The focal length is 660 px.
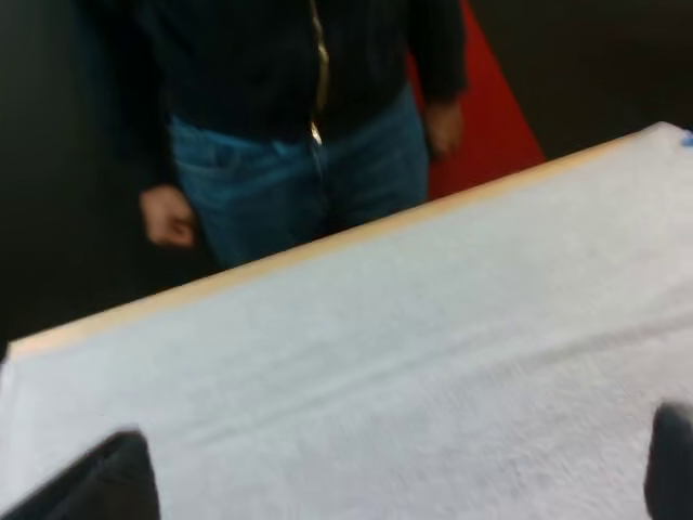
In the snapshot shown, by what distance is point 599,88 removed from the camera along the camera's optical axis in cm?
125.6

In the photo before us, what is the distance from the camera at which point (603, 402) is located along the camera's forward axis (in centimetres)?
52.4

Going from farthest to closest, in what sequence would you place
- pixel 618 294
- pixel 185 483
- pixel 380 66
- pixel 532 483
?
1. pixel 380 66
2. pixel 618 294
3. pixel 185 483
4. pixel 532 483

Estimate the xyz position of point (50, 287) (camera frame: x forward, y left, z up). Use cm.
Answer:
(123.6, 57.6, -3.0)

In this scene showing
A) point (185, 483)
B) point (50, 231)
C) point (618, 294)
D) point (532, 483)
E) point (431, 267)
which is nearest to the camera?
point (532, 483)

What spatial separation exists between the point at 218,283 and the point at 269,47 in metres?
0.291

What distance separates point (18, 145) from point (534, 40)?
0.902 m

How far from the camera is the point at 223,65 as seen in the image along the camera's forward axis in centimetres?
76.2

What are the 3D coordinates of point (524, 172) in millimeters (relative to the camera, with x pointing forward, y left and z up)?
(877, -218, 131)

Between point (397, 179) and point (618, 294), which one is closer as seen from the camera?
point (618, 294)

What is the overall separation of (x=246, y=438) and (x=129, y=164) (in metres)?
0.505

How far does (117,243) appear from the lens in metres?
1.231

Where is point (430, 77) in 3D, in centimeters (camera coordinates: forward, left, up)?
(95.8, -10.1, 28.1)

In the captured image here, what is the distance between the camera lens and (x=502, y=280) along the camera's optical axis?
0.690 m

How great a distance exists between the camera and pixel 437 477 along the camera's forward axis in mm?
502

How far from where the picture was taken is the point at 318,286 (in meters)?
0.767

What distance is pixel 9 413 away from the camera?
722mm

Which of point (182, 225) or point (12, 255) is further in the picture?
point (12, 255)

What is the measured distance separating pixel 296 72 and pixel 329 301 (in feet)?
0.902

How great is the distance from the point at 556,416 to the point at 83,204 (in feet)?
3.124

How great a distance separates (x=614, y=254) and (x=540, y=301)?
0.103 metres

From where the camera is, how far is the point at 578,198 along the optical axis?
78.7 centimetres

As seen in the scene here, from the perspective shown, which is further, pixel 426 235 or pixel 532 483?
pixel 426 235
